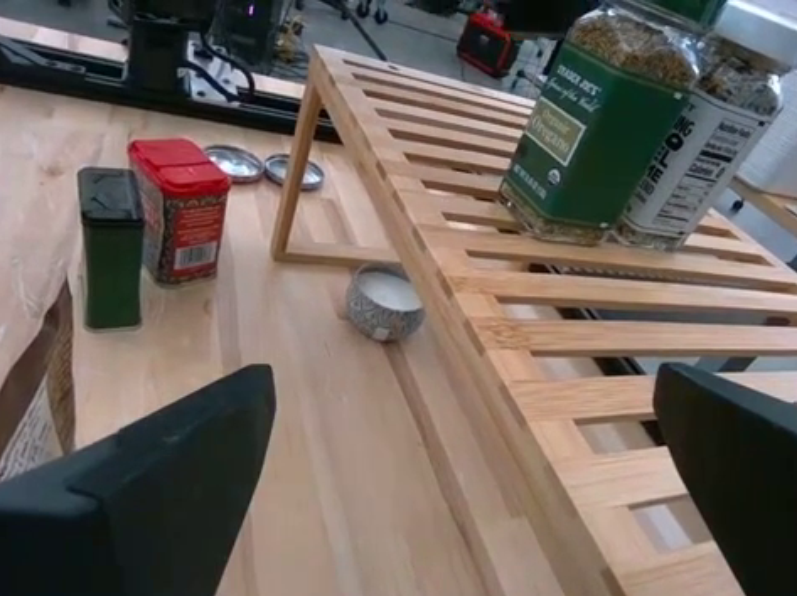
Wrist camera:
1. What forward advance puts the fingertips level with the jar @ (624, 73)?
Approximately 12.0cm
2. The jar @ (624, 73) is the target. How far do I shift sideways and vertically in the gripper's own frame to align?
6.5cm right, 6.4cm up
